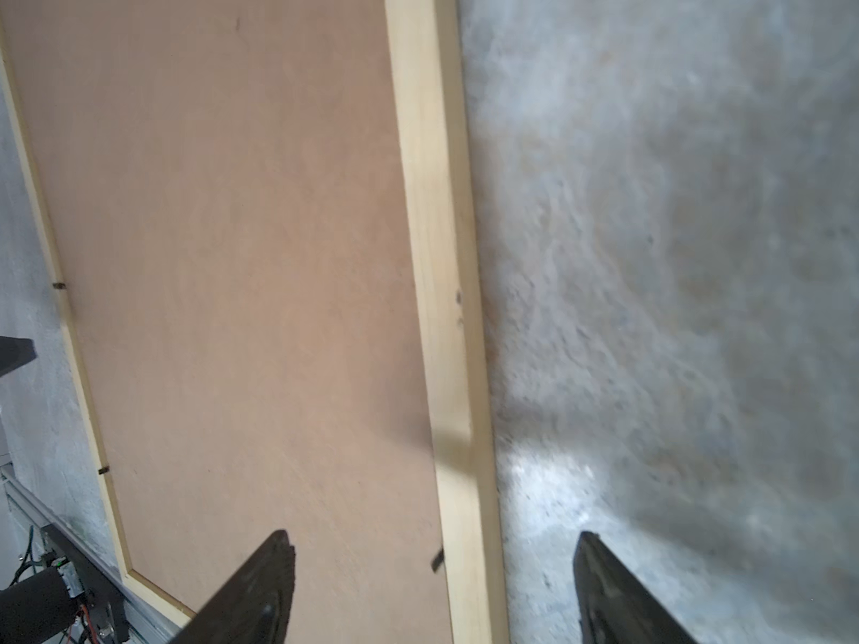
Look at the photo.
Measured along the approach axis, the fingertips are short of the brown board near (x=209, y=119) by 0.123 meters.
Depth aside, aligning with the brown board needs a move of 0.097 meters left and 0.100 meters up.
